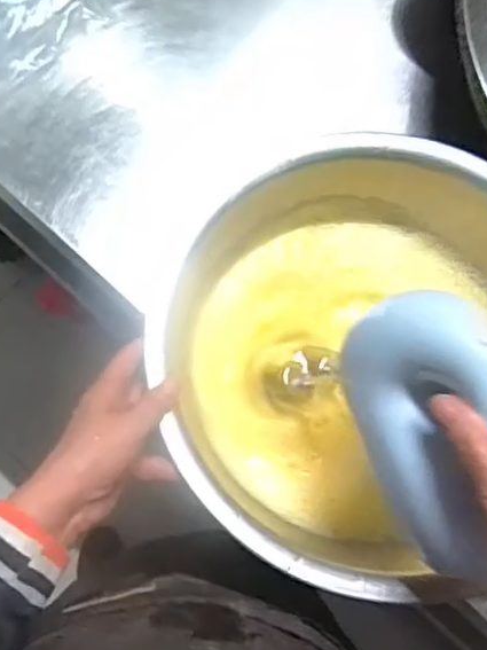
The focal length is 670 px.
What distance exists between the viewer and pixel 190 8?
702 millimetres

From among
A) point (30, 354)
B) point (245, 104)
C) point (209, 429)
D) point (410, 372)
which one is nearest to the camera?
point (410, 372)

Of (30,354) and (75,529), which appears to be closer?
(75,529)

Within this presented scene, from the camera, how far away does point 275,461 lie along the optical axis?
541 mm

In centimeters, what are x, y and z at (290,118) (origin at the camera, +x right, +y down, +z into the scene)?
(4.5, -20.6, 67.6)

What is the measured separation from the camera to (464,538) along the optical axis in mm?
405

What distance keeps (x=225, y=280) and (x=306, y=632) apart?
10.96 inches

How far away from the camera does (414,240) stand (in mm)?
607

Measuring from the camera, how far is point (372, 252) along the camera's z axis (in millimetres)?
608

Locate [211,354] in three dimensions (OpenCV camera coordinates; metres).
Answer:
(-0.028, 0.025, 0.555)

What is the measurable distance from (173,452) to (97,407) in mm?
66

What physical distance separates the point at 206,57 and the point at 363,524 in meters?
0.47

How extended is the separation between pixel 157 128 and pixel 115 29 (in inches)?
4.81

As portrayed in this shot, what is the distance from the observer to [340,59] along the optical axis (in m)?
0.69

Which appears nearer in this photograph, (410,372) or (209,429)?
(410,372)

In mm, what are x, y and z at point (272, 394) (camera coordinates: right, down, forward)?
(22, 57, 553)

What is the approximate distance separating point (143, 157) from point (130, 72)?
0.307 feet

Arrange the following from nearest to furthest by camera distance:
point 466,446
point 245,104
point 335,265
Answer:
point 466,446 < point 335,265 < point 245,104

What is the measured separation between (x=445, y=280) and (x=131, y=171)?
0.31 metres

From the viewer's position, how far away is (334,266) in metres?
0.61

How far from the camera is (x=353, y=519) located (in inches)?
21.65

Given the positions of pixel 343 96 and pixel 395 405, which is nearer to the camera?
pixel 395 405

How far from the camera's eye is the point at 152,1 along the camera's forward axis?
2.294 ft
